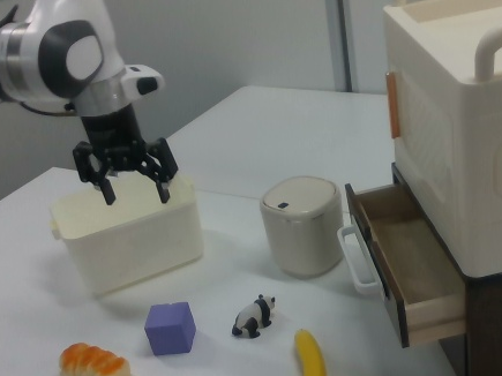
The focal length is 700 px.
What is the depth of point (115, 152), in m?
1.050
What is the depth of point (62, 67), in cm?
84.9
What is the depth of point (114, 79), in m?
0.965
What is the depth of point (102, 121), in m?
0.992
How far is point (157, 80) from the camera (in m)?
1.013
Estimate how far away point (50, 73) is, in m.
0.844
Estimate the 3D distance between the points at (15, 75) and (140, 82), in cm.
18.7
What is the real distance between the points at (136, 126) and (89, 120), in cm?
6.8
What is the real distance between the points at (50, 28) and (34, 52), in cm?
3.9
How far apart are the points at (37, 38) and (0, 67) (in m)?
0.060
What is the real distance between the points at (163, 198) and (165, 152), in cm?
7.7
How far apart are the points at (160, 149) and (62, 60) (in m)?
0.222
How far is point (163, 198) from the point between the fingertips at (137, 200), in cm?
5.1
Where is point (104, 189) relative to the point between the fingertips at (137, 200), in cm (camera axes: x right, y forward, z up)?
-4.8, -1.6, 1.5
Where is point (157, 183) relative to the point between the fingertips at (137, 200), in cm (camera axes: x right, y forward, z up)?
4.0, -3.8, 2.2
